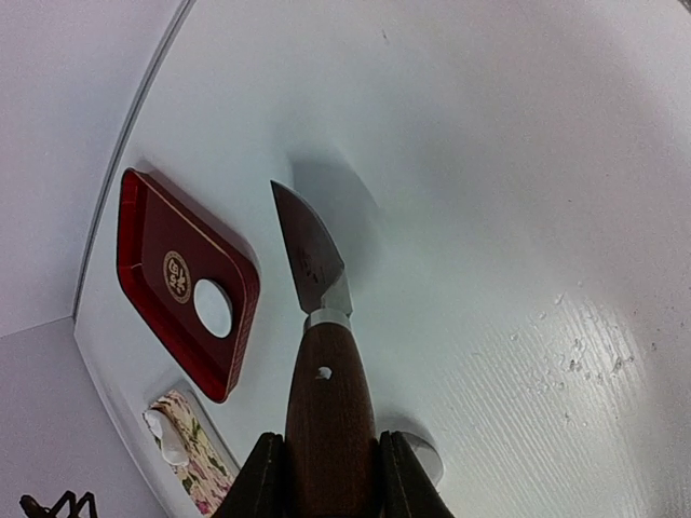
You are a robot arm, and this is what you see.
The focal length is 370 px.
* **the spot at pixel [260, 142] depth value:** 25.6 cm
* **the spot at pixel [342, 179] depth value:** 22.2 cm
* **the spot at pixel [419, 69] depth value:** 17.9 cm
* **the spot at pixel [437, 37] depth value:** 16.8 cm
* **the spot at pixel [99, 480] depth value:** 65.4 cm
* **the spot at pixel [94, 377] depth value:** 73.7 cm
